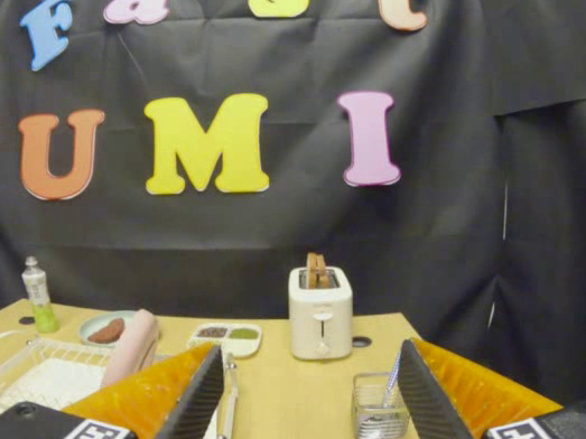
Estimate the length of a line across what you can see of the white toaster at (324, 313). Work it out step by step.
Physical size ≈ 11.9 cm
Endpoints: (289, 313), (352, 313)
Size in pixels = 352 − 289 = 63 px
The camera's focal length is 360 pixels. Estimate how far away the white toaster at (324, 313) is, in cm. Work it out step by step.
Depth = focal length × physical size ÷ size in pixels = 360 × 11.9 ÷ 63 = 68.0 cm
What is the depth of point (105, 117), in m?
0.88
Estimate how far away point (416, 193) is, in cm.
102.0
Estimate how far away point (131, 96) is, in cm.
88.7
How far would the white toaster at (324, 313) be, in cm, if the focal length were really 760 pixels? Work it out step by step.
Depth = focal length × physical size ÷ size in pixels = 760 × 11.9 ÷ 63 = 143.6 cm
